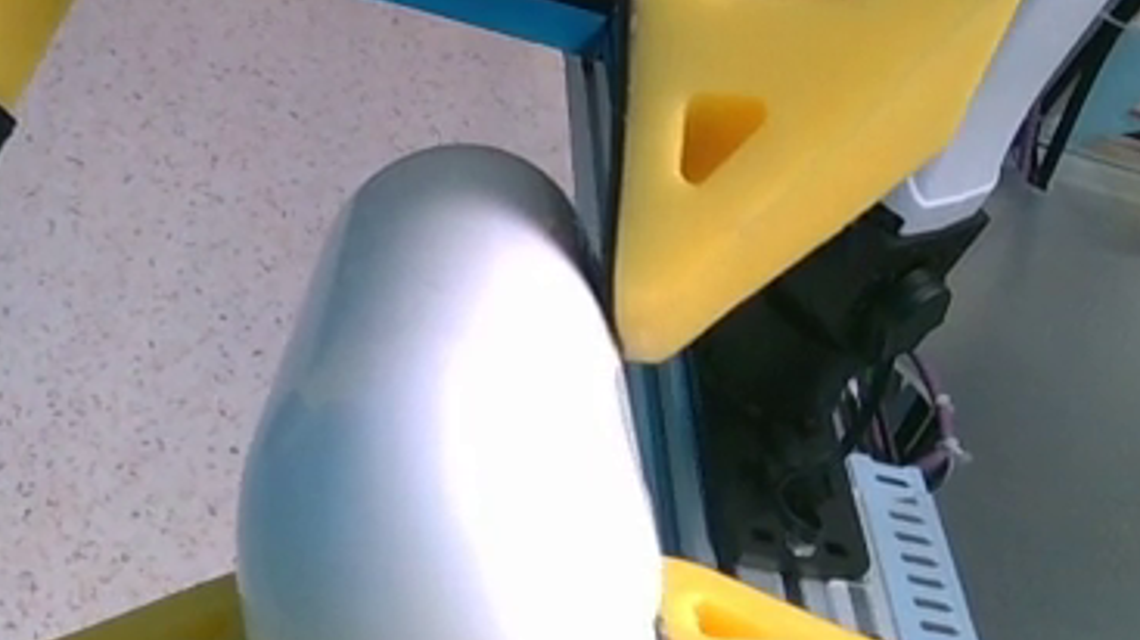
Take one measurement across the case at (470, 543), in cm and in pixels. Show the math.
Actual size ≈ 2.3 cm
Endpoints: (236, 551), (655, 537)
Apparent size = √((655 − 236)² + (551 − 537)²) = 419 px
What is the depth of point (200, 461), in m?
0.464
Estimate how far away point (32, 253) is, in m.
0.512
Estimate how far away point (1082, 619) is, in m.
0.541
